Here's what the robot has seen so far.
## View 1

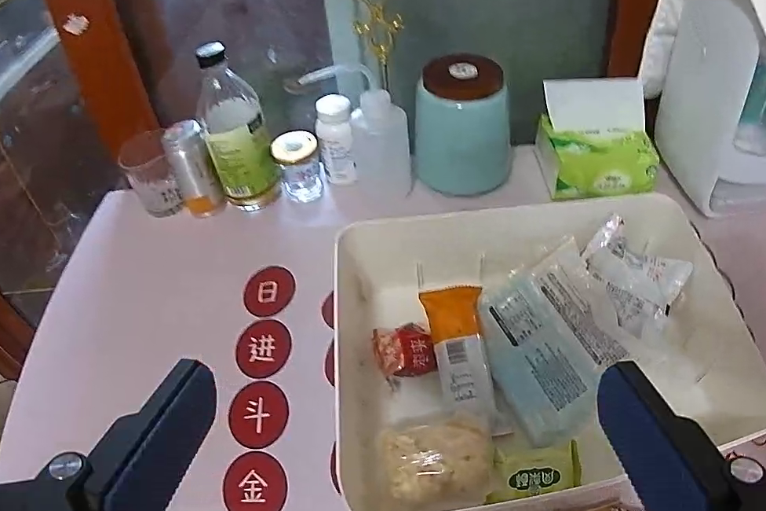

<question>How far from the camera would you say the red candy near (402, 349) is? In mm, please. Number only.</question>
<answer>379</answer>
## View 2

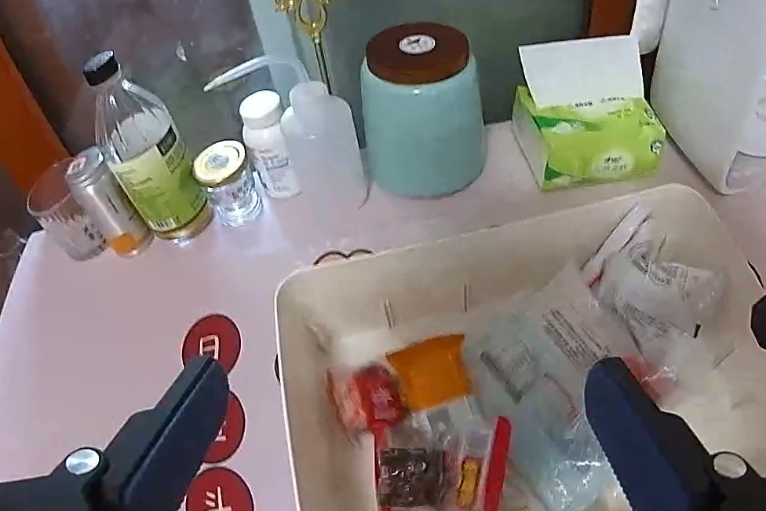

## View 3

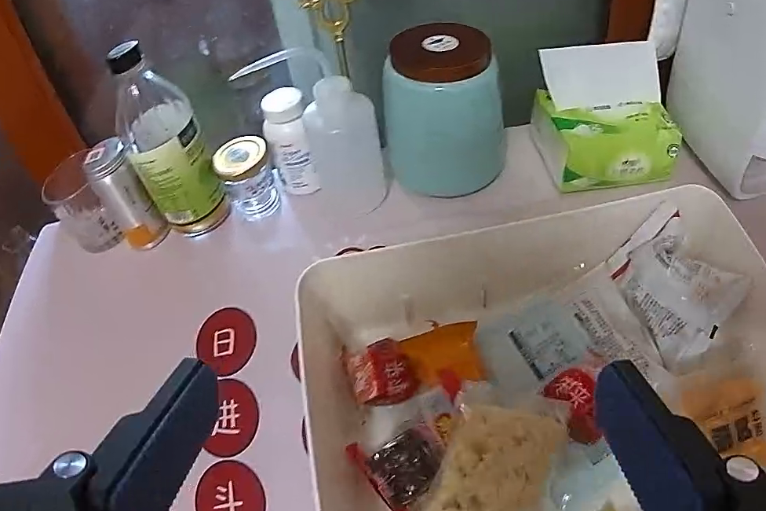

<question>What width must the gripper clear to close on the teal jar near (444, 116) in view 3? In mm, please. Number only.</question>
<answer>102</answer>
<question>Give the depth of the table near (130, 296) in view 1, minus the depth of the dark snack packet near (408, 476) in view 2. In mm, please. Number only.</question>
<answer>206</answer>
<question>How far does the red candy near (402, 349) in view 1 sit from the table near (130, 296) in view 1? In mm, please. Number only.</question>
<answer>320</answer>
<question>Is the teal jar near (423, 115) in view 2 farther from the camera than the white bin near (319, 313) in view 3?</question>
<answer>Yes.</answer>
